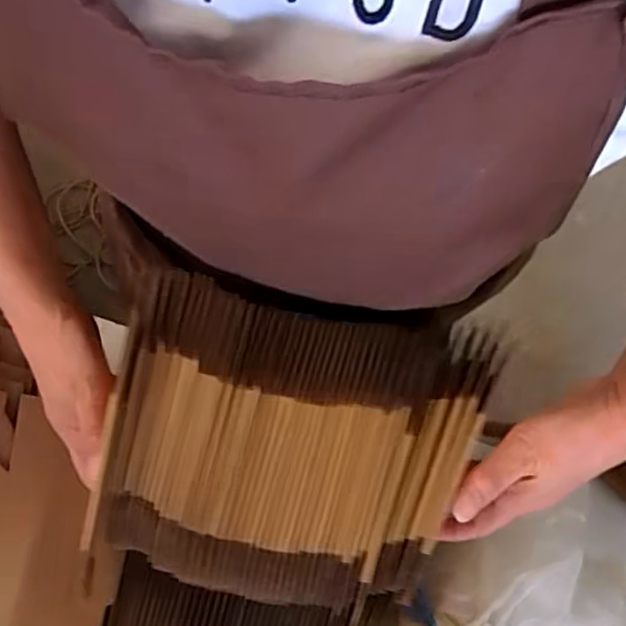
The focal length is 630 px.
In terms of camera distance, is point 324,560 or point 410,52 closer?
point 410,52

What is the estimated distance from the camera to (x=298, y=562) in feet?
1.13

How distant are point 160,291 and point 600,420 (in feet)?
0.88

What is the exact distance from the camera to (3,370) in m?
0.48

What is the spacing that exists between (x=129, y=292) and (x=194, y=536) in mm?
267

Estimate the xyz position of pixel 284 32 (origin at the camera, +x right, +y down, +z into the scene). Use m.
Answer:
(-0.011, -0.085, 0.217)

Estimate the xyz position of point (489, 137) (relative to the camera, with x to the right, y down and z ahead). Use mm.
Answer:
(55, -53, 222)

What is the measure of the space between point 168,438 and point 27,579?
0.700 ft

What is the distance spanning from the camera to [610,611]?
459 mm

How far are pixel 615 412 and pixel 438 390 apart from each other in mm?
96

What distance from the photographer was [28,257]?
1.275ft

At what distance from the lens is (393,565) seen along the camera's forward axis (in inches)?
13.50

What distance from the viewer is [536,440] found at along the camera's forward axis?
1.212ft

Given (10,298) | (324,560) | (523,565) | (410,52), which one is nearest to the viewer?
(410,52)

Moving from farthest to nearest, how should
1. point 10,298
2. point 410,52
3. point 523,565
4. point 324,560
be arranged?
point 523,565
point 10,298
point 324,560
point 410,52

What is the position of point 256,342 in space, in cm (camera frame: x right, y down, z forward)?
(-3.6, 2.2, 38.7)

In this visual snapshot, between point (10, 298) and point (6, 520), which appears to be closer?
point (10, 298)

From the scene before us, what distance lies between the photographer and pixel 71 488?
49.2cm

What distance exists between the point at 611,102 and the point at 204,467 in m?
0.26

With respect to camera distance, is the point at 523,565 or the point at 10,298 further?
the point at 523,565

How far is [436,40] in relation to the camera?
0.20 meters

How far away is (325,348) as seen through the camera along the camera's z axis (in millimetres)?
391

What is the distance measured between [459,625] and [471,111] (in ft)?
1.21
